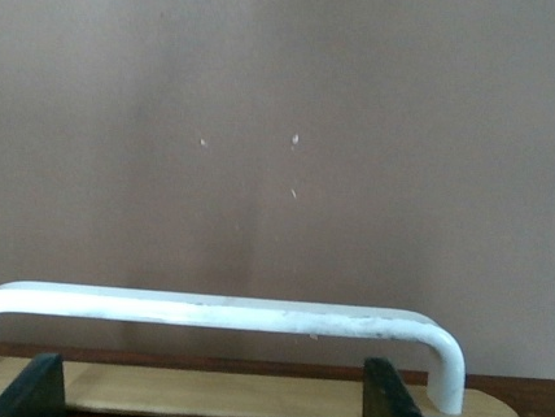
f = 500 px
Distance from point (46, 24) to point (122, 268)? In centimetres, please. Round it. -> Approximately 15 cm.
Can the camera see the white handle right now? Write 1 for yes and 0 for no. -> 1
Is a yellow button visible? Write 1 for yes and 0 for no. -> 0
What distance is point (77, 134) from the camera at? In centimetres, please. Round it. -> It's roughly 29 cm from the lens.
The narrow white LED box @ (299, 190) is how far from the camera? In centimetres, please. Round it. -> I don't see the narrow white LED box anywhere in the frame.
